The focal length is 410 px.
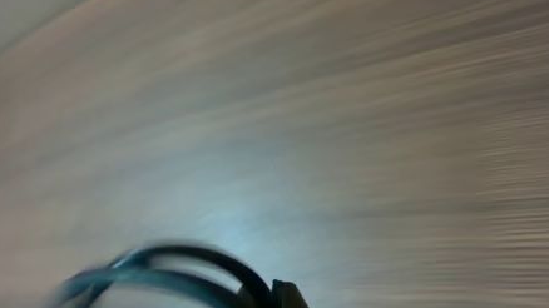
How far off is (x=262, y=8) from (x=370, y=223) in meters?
0.204

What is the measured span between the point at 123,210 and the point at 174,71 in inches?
5.26

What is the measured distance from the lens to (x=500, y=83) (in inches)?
8.45

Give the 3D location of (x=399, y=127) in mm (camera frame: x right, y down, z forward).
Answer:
(73, -16, 238)

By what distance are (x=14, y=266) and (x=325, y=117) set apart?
369mm

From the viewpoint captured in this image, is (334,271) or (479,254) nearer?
(479,254)

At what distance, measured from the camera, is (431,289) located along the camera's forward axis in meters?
0.201

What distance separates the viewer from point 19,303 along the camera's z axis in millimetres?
393

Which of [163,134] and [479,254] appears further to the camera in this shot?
[163,134]

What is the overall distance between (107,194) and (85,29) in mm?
252

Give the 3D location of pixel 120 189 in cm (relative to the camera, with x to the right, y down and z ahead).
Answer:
(-13.7, 3.2, 36.2)

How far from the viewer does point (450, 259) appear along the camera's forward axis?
0.659 feet

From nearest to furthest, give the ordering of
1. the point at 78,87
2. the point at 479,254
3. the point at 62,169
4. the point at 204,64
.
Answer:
the point at 479,254 < the point at 204,64 < the point at 62,169 < the point at 78,87

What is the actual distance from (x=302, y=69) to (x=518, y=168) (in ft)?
0.500

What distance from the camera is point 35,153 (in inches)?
18.68

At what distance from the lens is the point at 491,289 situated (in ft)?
0.615

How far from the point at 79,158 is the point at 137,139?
89 millimetres

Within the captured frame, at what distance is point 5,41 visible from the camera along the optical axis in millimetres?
640

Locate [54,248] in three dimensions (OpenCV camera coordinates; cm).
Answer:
(-21.3, 9.2, 39.0)

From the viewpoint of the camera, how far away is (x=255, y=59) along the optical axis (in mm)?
323

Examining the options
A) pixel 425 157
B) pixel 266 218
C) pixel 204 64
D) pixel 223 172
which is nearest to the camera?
pixel 425 157

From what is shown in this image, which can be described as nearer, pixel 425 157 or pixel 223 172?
pixel 425 157

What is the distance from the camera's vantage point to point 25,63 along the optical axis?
0.582m
